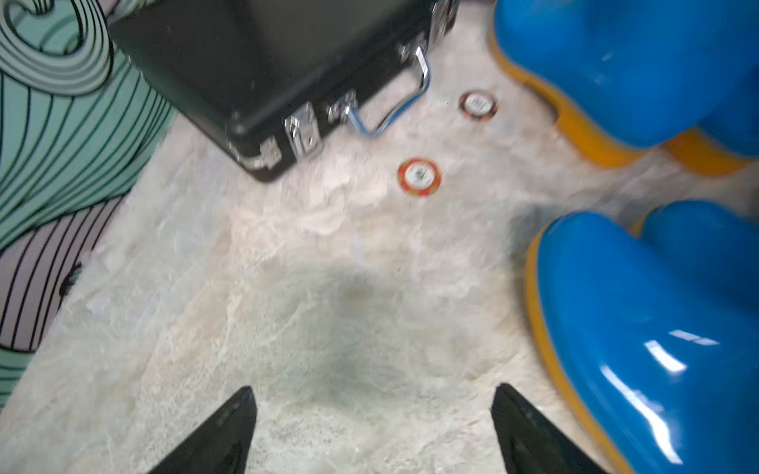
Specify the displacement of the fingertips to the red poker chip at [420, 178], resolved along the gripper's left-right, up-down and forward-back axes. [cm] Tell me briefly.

Estimate: 4.2 centimetres right, 2.6 centimetres up and 18.2 centimetres forward.

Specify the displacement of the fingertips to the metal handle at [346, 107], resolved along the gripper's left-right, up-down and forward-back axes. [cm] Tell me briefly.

Estimate: 2.5 centimetres left, 8.1 centimetres up and 20.5 centimetres forward.

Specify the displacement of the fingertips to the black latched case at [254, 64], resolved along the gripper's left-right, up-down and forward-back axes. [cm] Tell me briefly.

Estimate: 9.7 centimetres left, 11.1 centimetres up and 19.1 centimetres forward.

